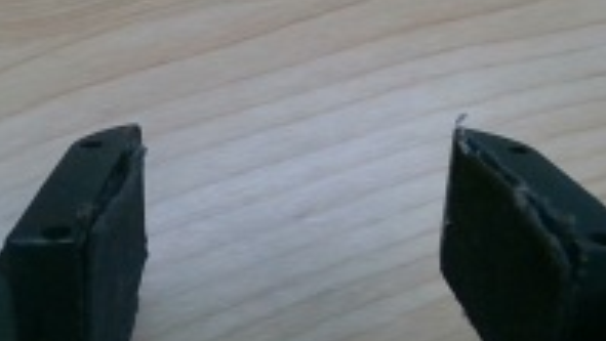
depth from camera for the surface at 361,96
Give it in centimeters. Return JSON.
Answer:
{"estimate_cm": 15.1}
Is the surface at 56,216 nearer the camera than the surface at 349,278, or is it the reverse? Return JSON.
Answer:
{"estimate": "surface at 56,216"}
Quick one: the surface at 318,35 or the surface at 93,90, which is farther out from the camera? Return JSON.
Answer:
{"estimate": "surface at 318,35"}
